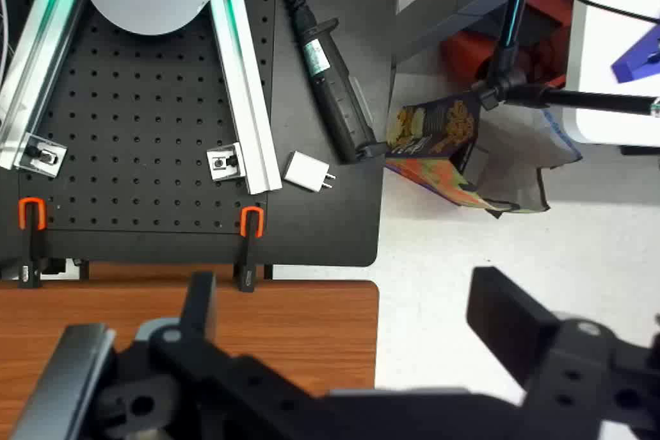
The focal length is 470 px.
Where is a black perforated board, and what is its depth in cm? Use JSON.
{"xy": [139, 113], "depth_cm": 57.4}
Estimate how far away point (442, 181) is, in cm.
112.1
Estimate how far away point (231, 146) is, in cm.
57.5
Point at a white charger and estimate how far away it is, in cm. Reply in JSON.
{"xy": [306, 170], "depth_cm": 59.1}
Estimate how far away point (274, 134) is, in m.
0.595
